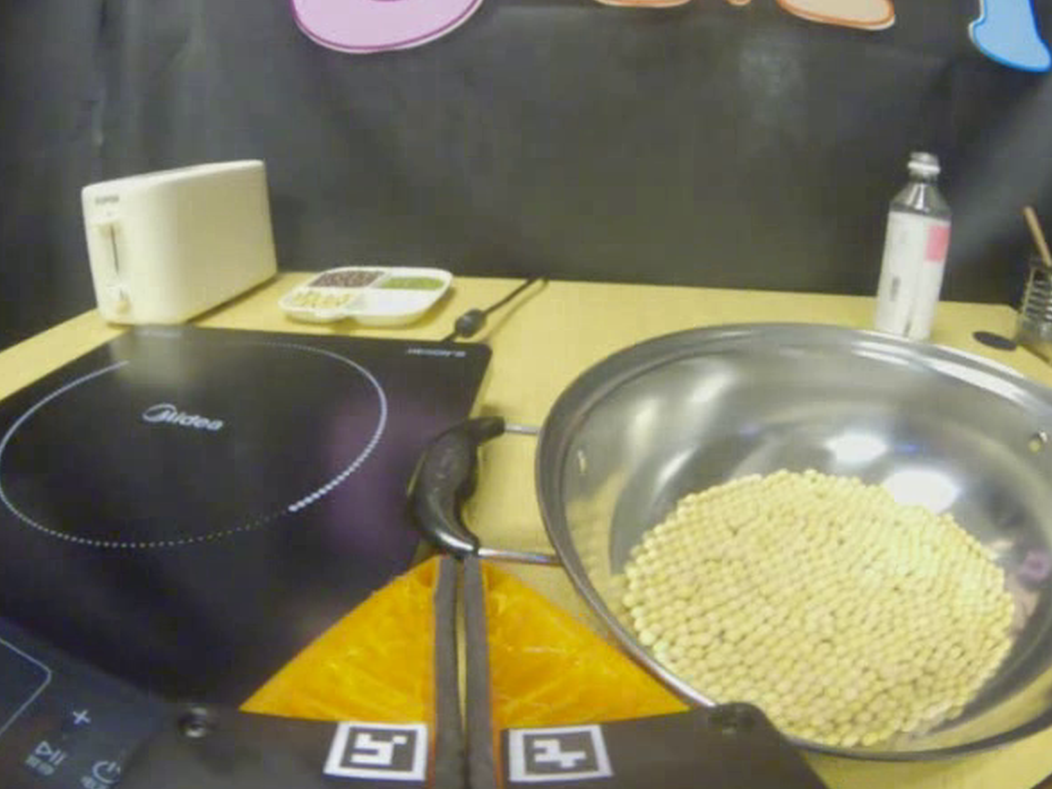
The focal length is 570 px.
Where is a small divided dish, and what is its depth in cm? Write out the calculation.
Location: (366, 293)
Edges: (282, 296), (447, 296)
Span in pixels = 447 - 282 = 165 px
True span ≈ 16.3 cm
Depth = focal length · true span / span in pixels = 570 · 16.3 / 165 = 56.3 cm
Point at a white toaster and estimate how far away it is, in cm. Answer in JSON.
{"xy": [178, 242], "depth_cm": 47.3}
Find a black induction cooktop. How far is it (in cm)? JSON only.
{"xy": [162, 477], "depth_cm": 20.4}
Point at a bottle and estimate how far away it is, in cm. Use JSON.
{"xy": [909, 248], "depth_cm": 39.4}
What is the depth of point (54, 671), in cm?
10.2
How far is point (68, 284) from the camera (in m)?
0.730
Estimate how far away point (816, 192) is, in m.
0.542
